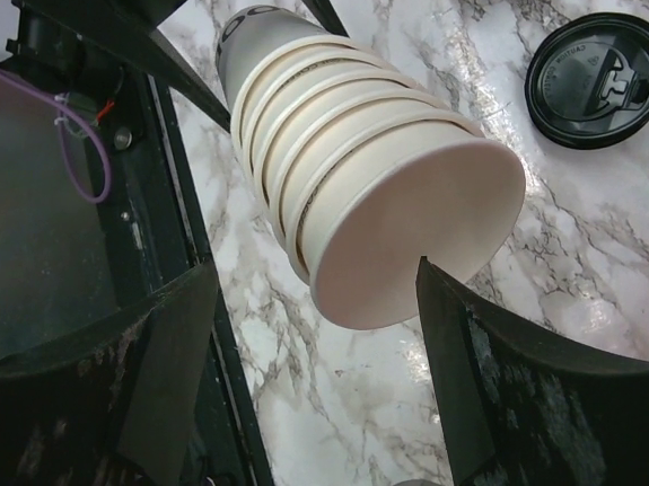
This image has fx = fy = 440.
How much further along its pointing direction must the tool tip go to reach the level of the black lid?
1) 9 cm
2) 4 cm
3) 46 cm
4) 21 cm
4
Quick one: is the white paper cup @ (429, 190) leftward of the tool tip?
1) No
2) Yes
1
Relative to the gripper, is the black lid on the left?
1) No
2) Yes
1
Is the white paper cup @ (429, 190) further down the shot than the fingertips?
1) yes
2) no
2
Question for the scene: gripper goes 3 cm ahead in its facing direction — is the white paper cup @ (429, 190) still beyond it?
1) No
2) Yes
1
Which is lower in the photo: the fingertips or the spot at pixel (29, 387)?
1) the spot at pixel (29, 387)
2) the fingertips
1
